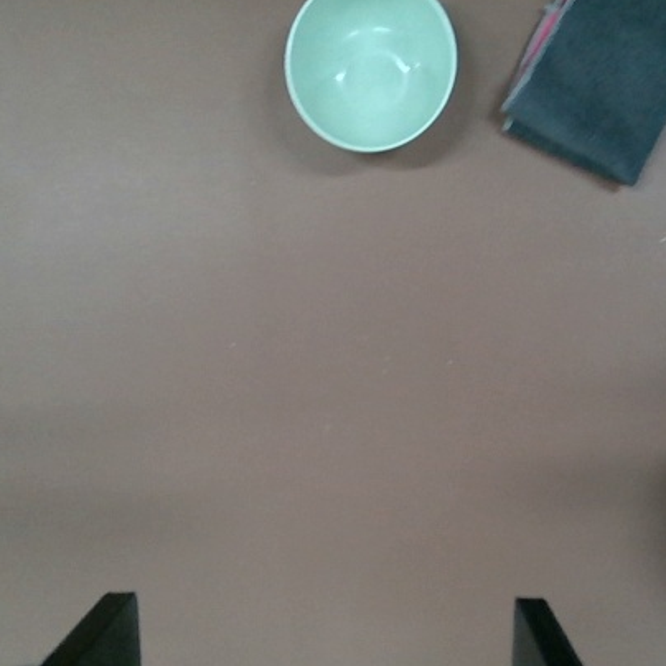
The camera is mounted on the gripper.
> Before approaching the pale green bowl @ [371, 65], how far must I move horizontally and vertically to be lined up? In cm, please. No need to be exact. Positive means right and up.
[1, 26]
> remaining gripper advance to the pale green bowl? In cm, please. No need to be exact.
35
